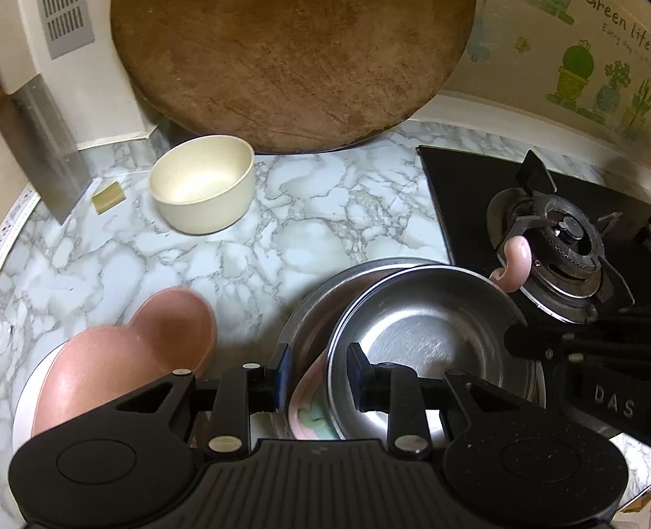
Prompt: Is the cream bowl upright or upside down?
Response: The cream bowl is upright, with its open side facing up.

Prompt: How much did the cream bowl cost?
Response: I can't tell from the photo what the cream bowl cost.

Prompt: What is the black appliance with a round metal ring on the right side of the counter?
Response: It is a gas stove with a burner.

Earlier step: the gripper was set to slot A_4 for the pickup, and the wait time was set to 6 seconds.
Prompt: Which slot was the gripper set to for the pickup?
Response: Slot A_4

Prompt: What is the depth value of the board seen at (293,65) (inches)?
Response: 11.2 inches

